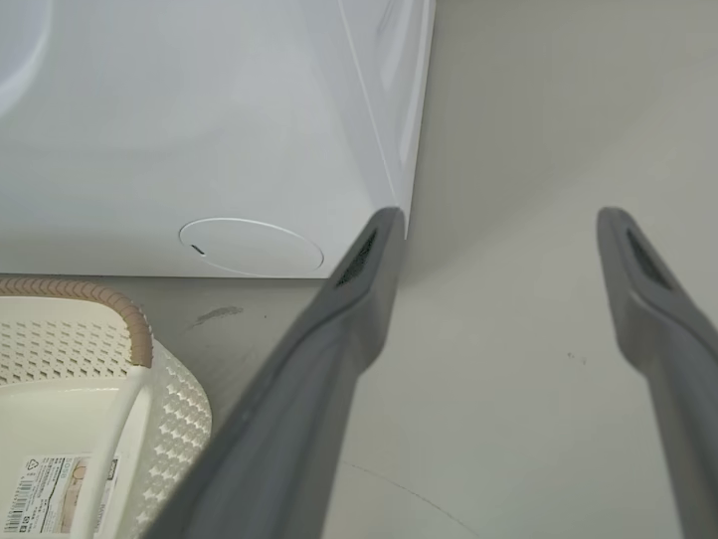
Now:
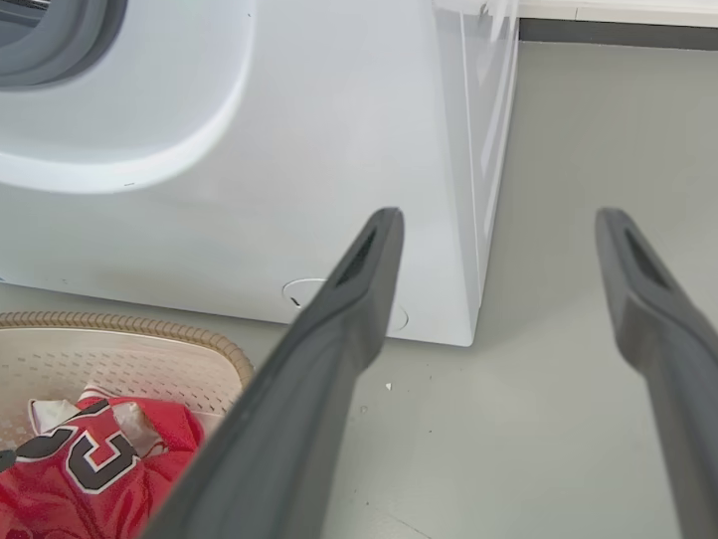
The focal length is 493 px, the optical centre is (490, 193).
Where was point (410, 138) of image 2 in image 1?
[271, 29]
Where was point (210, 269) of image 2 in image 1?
[95, 222]
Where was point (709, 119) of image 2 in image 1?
[634, 36]
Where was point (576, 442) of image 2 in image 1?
[514, 361]
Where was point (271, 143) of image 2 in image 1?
[115, 51]
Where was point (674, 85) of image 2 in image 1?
[599, 3]
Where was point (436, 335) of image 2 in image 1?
hidden
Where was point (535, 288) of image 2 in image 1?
[466, 217]
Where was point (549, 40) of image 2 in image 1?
out of view
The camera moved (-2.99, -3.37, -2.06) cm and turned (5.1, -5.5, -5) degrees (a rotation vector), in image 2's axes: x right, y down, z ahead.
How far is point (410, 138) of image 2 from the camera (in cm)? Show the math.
In image 1: (271, 29)
Lens distortion: small
Without the rotation = (271, 29) rotated by (-5.1, 5.5, 5) degrees = (342, 66)
Parallax in y = 66 - 138 = -72 px
Pixels from centre = 66 - 193 = -127 px
Depth = (focal length * move down - pixels from centre * move ahead) / parallax = (493 * (-3.37) - (-127) * (-2.06)) / (-72) = (-1661.41 - 261.62) / (-72) = -1923.03 / (-72) = 26.7 cm
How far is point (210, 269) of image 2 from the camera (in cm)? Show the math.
In image 1: (95, 222)
Lens distortion: too large to triangulate
Depth by eye: about 41.7 cm
